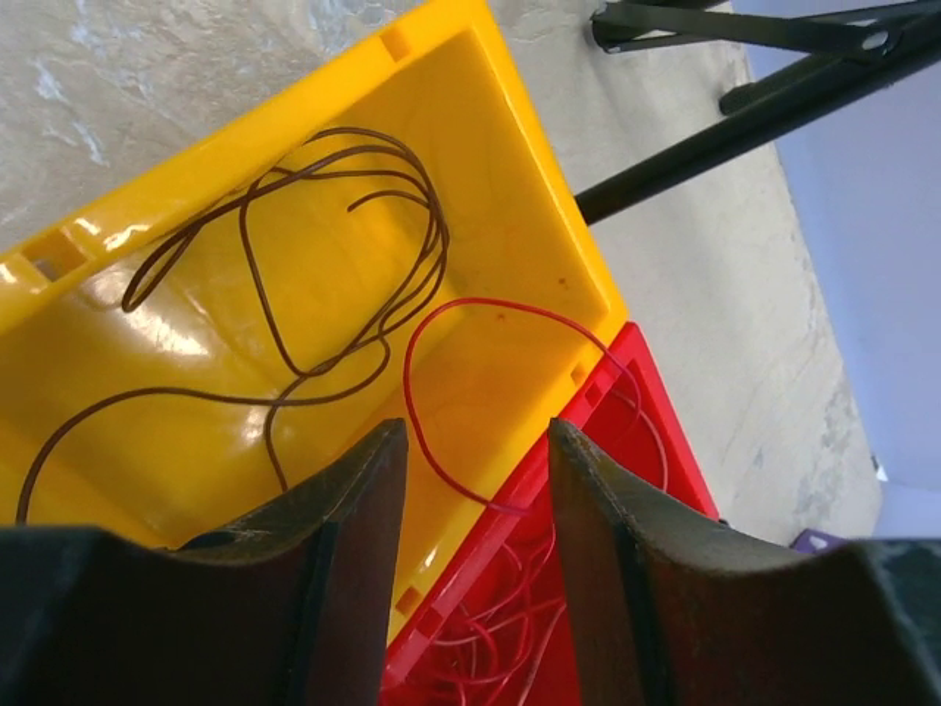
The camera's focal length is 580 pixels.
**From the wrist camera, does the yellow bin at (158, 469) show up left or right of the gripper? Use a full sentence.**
Compared with the jaws, the yellow bin at (158, 469) is off to the left.

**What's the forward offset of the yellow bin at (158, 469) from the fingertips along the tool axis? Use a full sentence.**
Looking down the gripper's axis, the fingertips are behind the yellow bin at (158, 469) by 0.7 cm.

